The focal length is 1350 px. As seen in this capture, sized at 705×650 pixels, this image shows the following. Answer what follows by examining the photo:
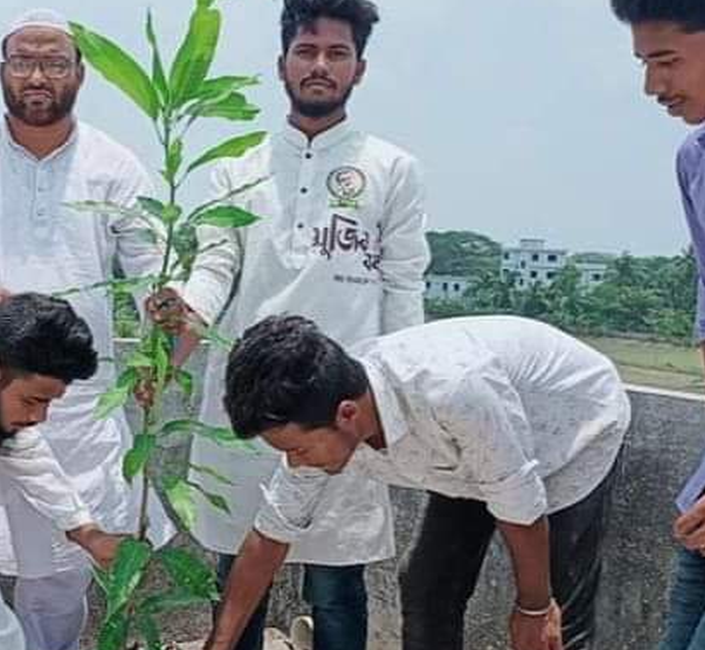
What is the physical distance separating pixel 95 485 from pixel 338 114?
92cm

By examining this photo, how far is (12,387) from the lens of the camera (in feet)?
7.34

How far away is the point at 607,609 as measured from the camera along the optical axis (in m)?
2.82

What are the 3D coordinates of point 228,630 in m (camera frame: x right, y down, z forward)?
(-0.23, 0.56, 2.45)

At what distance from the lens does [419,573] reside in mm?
2580

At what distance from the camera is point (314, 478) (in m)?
2.36

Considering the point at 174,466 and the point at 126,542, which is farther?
the point at 174,466

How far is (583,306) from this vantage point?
11.9 meters

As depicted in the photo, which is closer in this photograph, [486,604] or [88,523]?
[88,523]

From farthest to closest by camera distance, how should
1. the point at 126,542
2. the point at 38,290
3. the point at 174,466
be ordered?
the point at 174,466 → the point at 38,290 → the point at 126,542

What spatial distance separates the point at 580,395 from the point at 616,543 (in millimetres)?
515

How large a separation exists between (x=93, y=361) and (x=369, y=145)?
2.89ft

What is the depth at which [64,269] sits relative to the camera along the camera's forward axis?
8.98 feet

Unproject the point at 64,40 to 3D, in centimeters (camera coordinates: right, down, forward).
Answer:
(-59, -58, 274)

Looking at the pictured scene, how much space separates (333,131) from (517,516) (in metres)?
0.98

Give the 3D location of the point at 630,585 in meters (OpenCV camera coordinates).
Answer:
(0.57, 0.53, 2.78)

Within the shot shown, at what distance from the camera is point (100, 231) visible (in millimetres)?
2791

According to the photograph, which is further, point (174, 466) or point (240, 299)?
point (174, 466)

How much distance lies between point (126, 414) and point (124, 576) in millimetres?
969

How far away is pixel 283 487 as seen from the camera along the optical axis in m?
2.38

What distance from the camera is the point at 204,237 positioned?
2804 mm

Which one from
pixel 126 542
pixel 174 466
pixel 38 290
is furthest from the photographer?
pixel 174 466

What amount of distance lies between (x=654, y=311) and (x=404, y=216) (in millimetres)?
7753
